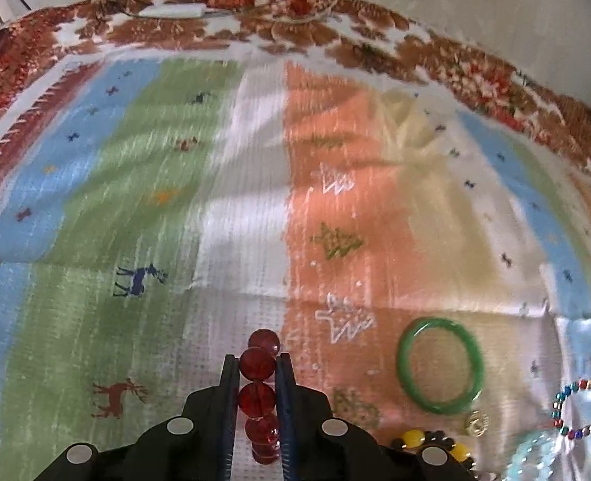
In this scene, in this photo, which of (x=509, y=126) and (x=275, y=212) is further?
(x=509, y=126)

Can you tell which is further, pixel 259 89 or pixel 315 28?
pixel 315 28

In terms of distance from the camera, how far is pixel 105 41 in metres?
0.469

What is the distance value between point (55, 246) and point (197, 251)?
0.116 metres

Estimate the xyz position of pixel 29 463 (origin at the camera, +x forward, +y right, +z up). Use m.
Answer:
(0.107, -0.153, -0.125)

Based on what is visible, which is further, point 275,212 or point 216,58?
point 216,58

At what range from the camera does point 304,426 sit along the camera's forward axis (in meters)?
0.071

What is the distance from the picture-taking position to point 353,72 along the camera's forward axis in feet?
1.662

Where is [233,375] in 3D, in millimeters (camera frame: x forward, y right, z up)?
(99, -20, -44)

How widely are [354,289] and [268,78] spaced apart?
1.070ft

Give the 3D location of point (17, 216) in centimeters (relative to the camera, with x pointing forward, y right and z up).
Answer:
(21.1, -24.1, 3.1)

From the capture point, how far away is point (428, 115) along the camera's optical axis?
462 millimetres

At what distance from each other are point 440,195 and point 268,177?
0.190m

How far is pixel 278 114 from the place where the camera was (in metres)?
0.363

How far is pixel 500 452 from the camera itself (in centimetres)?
17.3

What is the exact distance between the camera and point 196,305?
201 mm

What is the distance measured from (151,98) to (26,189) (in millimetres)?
189

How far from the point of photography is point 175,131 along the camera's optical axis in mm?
314

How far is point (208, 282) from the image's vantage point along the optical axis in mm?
213

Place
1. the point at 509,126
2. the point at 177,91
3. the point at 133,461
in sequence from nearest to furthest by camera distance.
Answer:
the point at 133,461
the point at 177,91
the point at 509,126

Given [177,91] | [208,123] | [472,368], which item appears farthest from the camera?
[177,91]

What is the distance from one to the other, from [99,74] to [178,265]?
392 millimetres

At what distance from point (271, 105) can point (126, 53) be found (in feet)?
1.006
